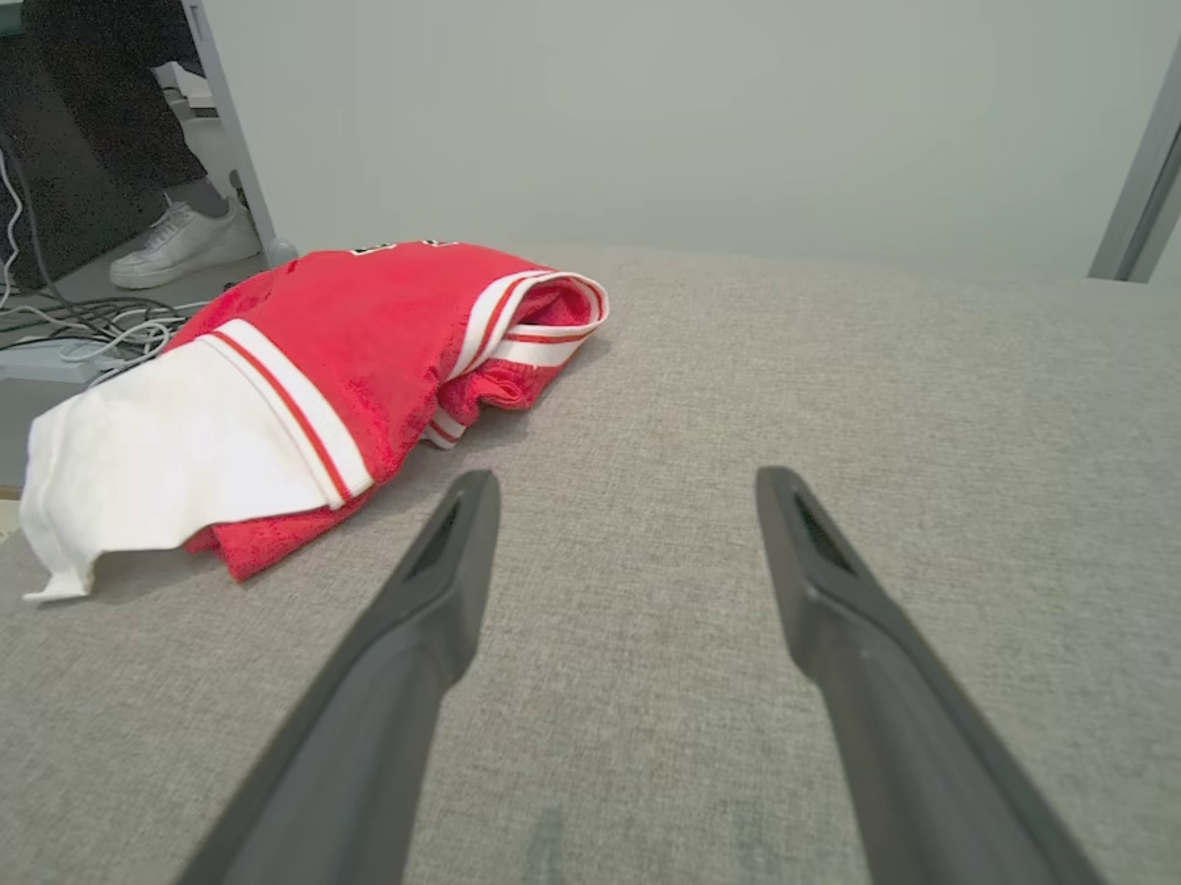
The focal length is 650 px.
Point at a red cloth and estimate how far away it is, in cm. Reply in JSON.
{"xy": [403, 334], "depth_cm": 24.2}
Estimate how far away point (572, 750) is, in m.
0.169
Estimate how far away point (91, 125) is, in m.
1.103
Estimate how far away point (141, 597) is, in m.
0.213
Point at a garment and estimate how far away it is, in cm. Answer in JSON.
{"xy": [350, 354], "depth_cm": 24.5}
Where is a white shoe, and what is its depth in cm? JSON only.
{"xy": [192, 242], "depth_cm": 132.1}
